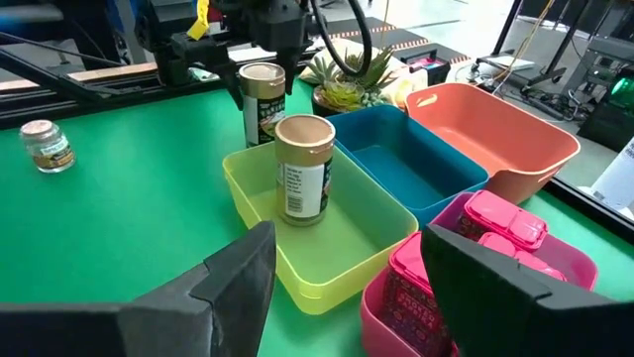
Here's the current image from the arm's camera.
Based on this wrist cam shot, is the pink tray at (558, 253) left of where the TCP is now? No.
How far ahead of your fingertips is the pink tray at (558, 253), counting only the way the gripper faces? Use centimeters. ~15.1 centimetres.
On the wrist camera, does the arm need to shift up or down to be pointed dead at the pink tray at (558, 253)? Down.
